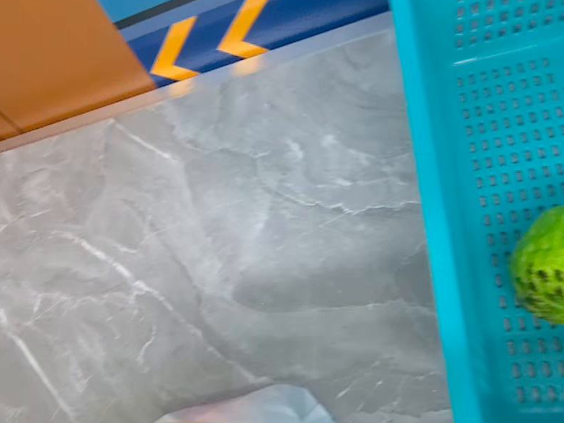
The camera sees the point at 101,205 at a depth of 51.6 cm.
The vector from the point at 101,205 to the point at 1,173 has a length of 17.1 cm.
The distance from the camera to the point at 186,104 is 53.9 cm.
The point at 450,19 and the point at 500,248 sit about 17.9 cm from each other.
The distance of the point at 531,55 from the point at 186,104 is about 32.2 cm.
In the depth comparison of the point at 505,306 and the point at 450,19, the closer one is the point at 505,306.
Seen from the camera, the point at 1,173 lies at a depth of 57.6 cm.
